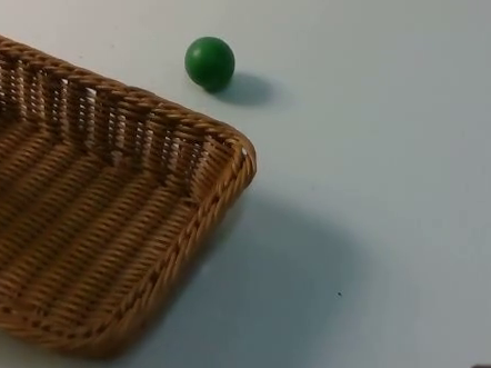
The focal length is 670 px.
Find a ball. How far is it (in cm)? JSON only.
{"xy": [209, 62], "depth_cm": 56.9}
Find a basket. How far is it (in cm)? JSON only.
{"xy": [64, 221], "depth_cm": 49.0}
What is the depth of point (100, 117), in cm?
51.2
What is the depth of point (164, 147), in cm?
49.8
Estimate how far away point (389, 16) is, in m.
0.673
